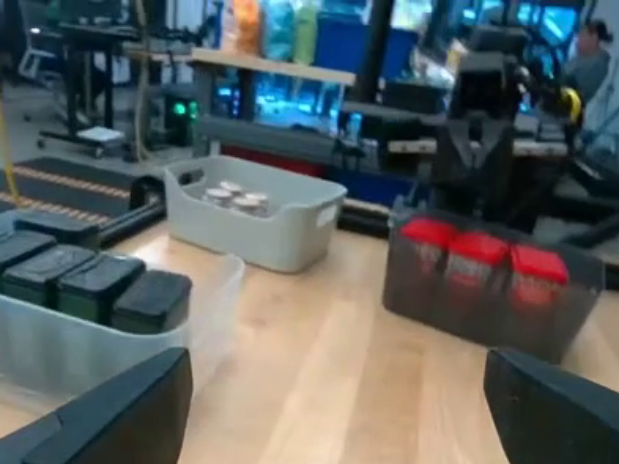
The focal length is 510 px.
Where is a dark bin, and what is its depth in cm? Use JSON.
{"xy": [492, 279], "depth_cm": 46.1}
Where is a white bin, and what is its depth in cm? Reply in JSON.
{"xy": [254, 206], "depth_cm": 57.8}
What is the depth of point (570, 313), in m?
0.440
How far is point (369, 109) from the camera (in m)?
1.035
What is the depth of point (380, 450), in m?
0.332
